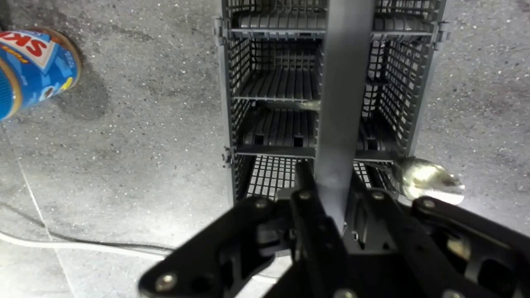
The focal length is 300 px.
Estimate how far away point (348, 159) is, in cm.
13.5
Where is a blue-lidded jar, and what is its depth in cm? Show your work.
Location: (39, 54)
Opposite edges: (40, 28), (40, 101)
Size in pixels = 101 - 28 = 73 px
Actual size: about 8.3 cm
Depth = focal length * actual size / size in pixels = 300 * 8.3 / 73 = 34.1 cm
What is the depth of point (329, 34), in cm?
11.6
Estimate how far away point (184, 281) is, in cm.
8.2
